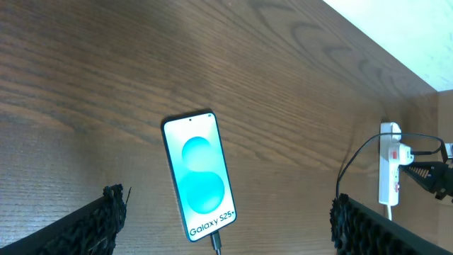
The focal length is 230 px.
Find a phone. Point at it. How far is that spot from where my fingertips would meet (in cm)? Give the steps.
Where the fingertips would meet: at (226, 209), depth: about 9.5 cm
Phone: at (191, 134), depth: about 29.3 cm
Ahead = object depth - fingertip depth = 29.3 - 9.5 = 19.8 cm
Right of the fingertips: about -4.6 cm
Down from the fingertips: about -2.6 cm
Distance = sqrt(ahead^2 + right^2 + down^2) = sqrt(19.8^2 + (-4.6)^2 + (-2.6)^2) = 20.5 cm
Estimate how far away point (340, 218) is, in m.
0.094
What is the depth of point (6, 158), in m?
0.204
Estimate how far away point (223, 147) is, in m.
0.328
